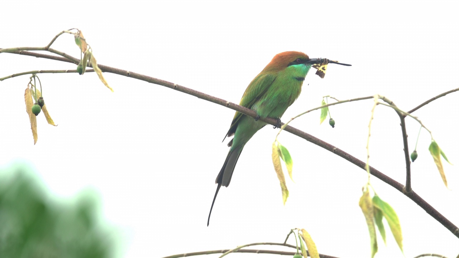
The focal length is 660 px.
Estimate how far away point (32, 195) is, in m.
0.384
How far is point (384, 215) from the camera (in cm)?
30.8
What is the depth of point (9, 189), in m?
0.385
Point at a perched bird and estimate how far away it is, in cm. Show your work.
Pixel: (266, 103)
Endpoints: (207, 224), (302, 53)
Size in pixels = √((302 − 207)² + (224 − 53)²) = 196 px
Real size ≈ 18.3 cm
Depth = focal length × real size ÷ size in pixels = 660 × 18.3 ÷ 196 = 61.6 cm
